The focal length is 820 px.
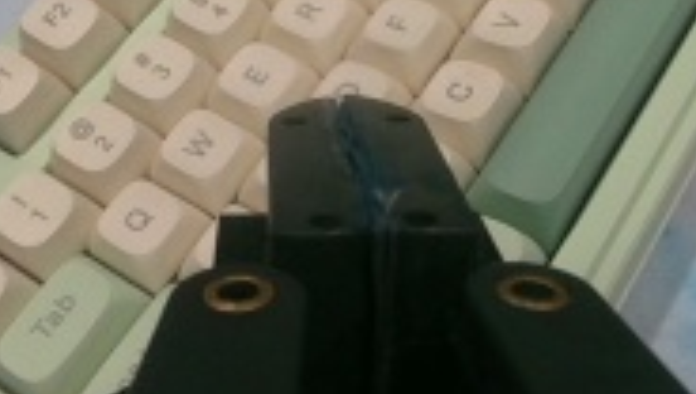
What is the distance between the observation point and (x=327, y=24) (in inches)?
6.66

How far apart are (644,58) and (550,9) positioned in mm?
20

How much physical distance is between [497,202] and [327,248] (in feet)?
0.219

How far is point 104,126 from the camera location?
0.159 m

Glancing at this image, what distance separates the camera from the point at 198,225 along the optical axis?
0.152 meters

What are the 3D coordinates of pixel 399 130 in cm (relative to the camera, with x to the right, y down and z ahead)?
(0.6, -0.8, 10.6)

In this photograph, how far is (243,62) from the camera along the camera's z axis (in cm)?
16.6

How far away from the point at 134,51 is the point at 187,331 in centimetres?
10.9

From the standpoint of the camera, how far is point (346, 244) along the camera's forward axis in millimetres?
84

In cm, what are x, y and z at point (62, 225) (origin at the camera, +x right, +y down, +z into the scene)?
(-5.3, 0.5, 15.0)

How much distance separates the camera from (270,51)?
0.547 feet

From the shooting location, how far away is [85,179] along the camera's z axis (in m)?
0.156

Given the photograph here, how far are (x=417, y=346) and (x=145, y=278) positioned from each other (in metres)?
0.076

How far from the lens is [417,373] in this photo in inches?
3.36

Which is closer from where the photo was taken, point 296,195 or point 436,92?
point 296,195

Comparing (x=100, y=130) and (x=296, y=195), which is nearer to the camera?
(x=296, y=195)

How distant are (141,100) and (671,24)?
0.103 metres

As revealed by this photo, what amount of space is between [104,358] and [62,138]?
0.150 ft

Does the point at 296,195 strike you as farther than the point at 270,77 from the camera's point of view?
No

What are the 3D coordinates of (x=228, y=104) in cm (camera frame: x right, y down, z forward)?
(-2.4, -1.8, 16.3)

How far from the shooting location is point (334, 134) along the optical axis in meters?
0.106
